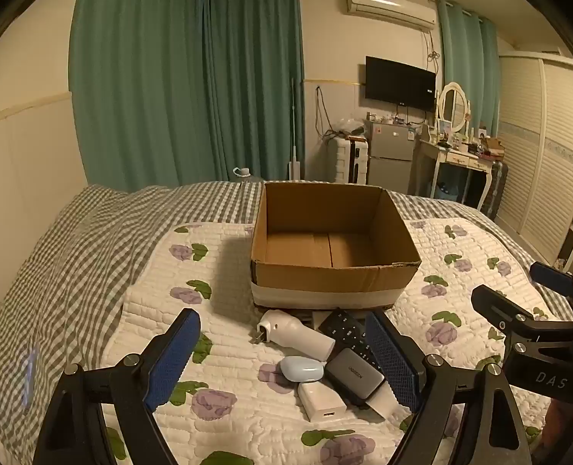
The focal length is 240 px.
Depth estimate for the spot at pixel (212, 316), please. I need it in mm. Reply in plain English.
The spot at pixel (212, 316) is at a depth of 291 millimeters.
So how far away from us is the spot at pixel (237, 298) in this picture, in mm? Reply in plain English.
From where the picture was taken, the spot at pixel (237, 298) is about 340 millimeters away.
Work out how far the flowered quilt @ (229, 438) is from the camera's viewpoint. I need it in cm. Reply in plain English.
Relative to the camera, the flowered quilt @ (229, 438) sits at a depth of 14.2 centimeters.
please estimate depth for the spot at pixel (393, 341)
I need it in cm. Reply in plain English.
The spot at pixel (393, 341) has a depth from the camera of 8.0 centimeters.
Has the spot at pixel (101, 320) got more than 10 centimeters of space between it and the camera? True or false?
true
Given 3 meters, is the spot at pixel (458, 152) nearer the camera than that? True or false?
true
